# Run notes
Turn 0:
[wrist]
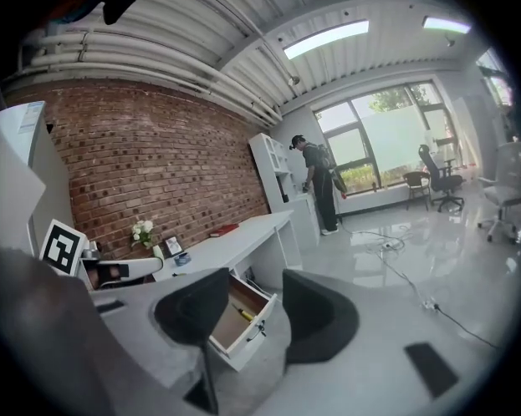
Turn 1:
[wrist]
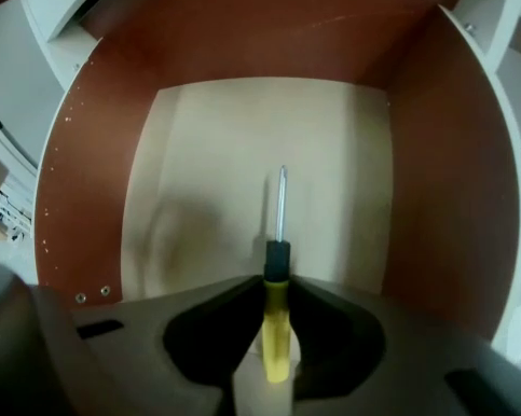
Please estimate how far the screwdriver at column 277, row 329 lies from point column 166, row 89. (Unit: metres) 0.28 meters
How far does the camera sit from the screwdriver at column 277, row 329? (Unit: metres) 0.10 meters
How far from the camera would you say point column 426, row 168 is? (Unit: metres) 0.07 meters
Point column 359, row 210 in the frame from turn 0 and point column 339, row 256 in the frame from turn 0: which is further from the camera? Point column 359, row 210 in the frame from turn 0
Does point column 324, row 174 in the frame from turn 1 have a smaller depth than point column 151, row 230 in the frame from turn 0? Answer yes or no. Yes
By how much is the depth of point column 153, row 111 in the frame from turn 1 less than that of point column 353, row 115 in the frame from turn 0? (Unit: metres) 1.84 meters
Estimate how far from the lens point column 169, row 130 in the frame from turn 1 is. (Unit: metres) 0.16 meters
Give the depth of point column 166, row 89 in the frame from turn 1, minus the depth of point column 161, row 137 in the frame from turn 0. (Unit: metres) -0.69 meters
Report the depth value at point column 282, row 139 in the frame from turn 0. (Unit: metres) 2.68 meters
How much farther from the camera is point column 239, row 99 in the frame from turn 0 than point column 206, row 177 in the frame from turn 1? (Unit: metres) 1.36 meters
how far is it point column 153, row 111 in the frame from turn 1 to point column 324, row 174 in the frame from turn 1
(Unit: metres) 0.21 meters
